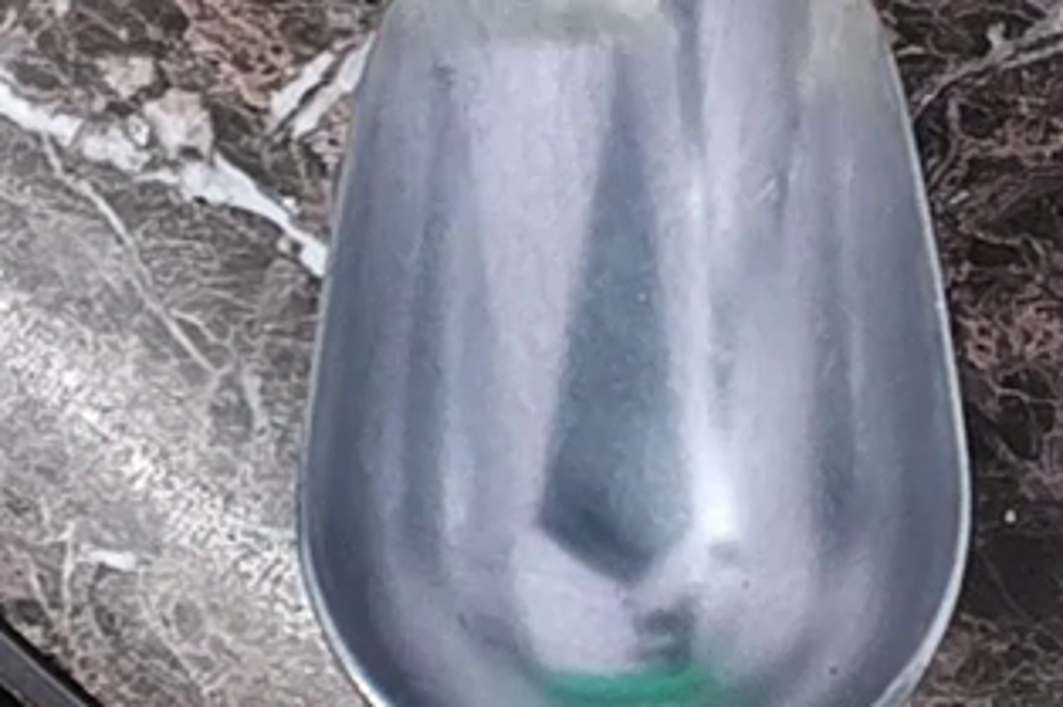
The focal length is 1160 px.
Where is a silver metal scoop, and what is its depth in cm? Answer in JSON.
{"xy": [621, 681], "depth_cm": 9.1}
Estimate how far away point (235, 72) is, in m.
0.20
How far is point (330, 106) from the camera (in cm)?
20.5
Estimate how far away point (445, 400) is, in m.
0.10
